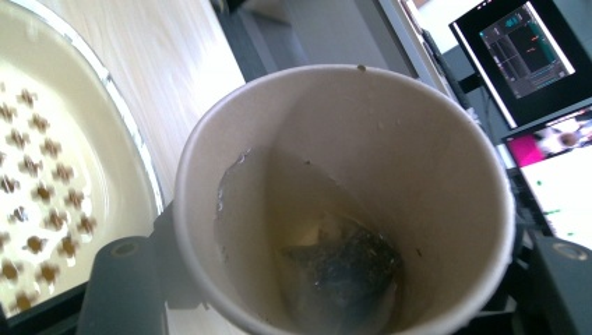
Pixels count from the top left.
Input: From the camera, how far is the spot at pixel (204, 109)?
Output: 0.354 metres
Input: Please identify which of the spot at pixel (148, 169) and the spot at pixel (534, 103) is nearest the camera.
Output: the spot at pixel (148, 169)
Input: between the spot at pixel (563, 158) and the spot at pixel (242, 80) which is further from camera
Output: the spot at pixel (563, 158)
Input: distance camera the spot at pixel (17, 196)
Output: 0.119 metres
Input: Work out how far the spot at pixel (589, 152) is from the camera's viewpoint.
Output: 1.630 metres
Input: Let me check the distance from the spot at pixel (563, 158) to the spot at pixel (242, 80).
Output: 2.024 metres
